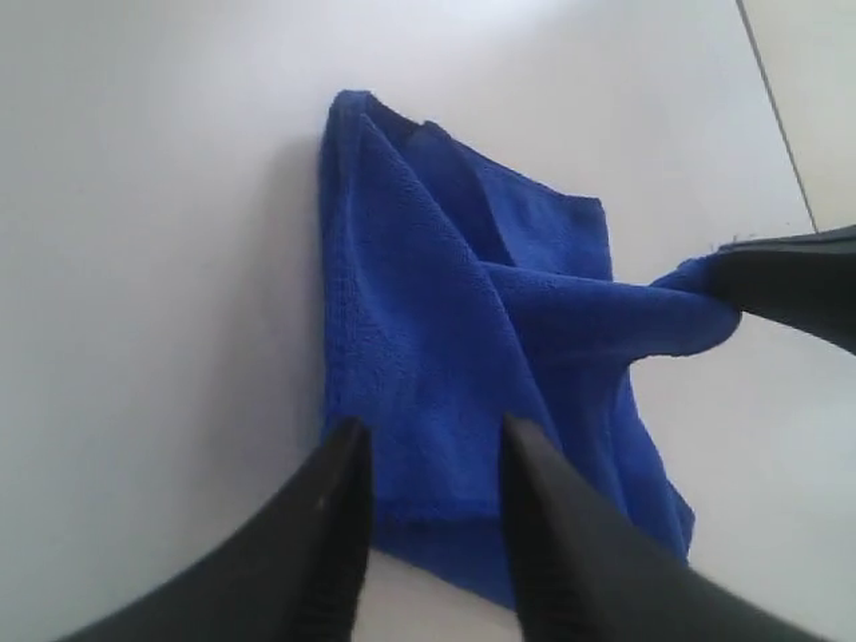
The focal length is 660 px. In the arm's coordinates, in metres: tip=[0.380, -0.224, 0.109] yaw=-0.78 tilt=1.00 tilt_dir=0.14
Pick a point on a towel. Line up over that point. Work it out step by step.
Towel: at (476, 306)
Going straight down, the gripper lands at: (206, 495)
Gap right in the image: about 0.063 m
Gap up in the image: about 0.059 m
Image right, in the arm's axes = (cos(yaw), sin(yaw)) = (cos(-0.78), sin(-0.78)) = (0.711, -0.703)
Image up, in the arm's axes = (-sin(yaw), cos(yaw)) = (0.703, 0.711)
Move = gap right * image right + gap up * image up = 0.063 * (0.711, -0.703) + 0.059 * (0.703, 0.711) = (0.086, -0.002) m
Target = tip + move = (0.380, -0.224) + (0.086, -0.002) = (0.466, -0.226) m
Length of the move = sqrt(0.086^2 + (-0.002)^2) = 0.086 m
Lined up already (within 0.02 m)? 0.086 >= 0.02, so no
